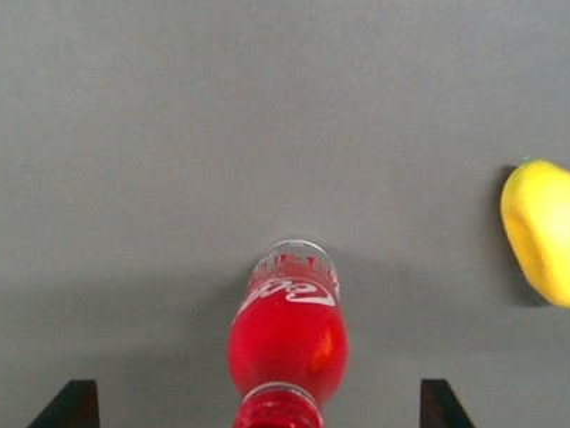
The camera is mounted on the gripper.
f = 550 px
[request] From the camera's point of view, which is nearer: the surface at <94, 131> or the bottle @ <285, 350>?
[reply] The bottle @ <285, 350>
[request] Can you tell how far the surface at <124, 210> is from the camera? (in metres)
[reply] 0.337 m
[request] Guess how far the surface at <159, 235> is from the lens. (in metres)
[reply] 0.339 m
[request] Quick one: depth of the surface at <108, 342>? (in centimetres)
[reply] 35.1 cm
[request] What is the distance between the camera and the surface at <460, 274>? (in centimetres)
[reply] 34.0 cm
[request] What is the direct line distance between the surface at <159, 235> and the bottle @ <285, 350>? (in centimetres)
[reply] 16.8 cm
